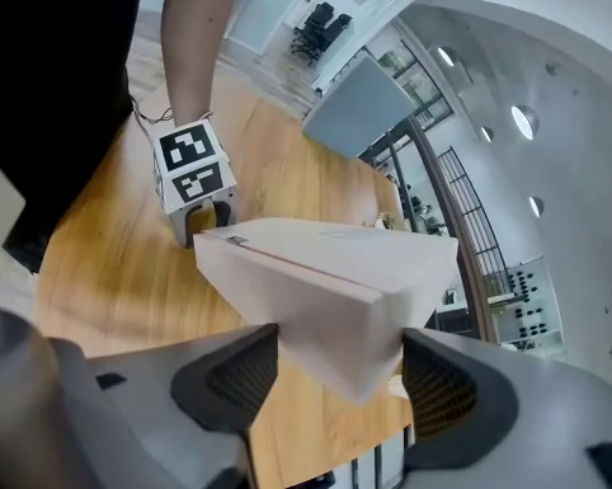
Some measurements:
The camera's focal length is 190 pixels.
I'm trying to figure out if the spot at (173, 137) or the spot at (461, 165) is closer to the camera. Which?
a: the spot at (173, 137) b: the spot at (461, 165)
a
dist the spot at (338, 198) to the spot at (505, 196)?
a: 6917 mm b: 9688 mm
a
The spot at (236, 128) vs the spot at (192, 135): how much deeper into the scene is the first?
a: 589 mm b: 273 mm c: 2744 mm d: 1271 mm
b
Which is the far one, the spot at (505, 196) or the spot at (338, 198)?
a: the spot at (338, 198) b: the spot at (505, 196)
b
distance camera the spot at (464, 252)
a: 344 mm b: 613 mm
b
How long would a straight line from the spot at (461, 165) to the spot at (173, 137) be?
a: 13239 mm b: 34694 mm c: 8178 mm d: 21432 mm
c
